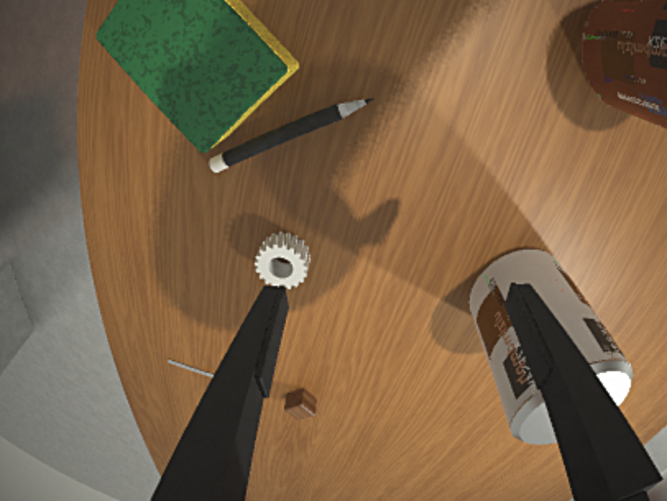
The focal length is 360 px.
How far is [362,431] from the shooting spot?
348 mm

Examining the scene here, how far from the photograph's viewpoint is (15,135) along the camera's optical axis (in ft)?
2.82

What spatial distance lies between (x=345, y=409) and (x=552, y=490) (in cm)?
52.5

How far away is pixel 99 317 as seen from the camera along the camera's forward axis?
1.25 m

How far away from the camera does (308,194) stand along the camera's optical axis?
21.1cm

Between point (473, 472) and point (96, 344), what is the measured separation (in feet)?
5.14

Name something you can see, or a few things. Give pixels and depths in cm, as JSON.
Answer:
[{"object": "gear", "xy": [280, 268], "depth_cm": 23.3}, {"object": "can", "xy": [508, 350], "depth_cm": 17.3}, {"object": "pen", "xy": [285, 133], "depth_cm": 18.4}, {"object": "block", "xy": [301, 404], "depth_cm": 29.3}, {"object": "sponge", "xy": [194, 48], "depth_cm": 13.6}]

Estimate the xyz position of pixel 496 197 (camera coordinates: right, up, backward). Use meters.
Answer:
(0.099, 0.032, -0.203)

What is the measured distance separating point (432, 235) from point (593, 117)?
12.9cm

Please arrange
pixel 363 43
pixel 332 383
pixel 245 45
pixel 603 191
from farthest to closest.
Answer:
1. pixel 332 383
2. pixel 603 191
3. pixel 363 43
4. pixel 245 45

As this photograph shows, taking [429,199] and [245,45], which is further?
[429,199]

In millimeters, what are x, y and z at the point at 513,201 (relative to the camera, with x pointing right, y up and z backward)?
(111, 30, -203)

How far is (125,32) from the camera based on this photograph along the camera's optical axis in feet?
0.43

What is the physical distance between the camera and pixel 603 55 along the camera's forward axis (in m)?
0.13

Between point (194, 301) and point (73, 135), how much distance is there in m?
0.98

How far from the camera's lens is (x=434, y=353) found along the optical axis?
278mm

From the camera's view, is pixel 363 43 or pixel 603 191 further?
pixel 603 191

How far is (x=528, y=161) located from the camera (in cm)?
18.9
